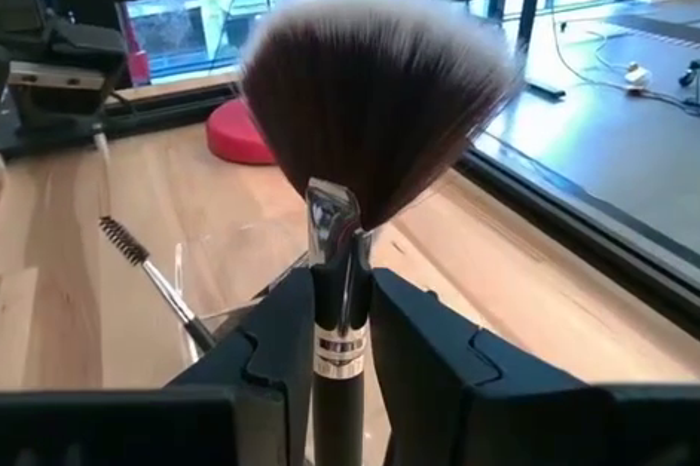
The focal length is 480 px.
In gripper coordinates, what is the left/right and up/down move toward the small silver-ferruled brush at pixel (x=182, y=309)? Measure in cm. It's 5.9 centimetres left and 5.2 centimetres down.
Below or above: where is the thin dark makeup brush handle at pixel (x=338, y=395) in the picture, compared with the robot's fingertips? The thin dark makeup brush handle at pixel (x=338, y=395) appears below the robot's fingertips in the picture.
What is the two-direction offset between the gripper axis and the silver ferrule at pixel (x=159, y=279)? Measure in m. Go 0.068 metres left and 0.041 metres down.
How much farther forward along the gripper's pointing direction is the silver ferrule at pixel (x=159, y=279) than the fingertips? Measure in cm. The silver ferrule at pixel (x=159, y=279): 7.5 centimetres.
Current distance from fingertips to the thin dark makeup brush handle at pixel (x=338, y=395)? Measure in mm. roughly 24 millimetres
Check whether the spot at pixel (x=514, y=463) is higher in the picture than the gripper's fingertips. No.
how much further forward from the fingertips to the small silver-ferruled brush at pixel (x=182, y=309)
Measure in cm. Around 7.1 centimetres forward.
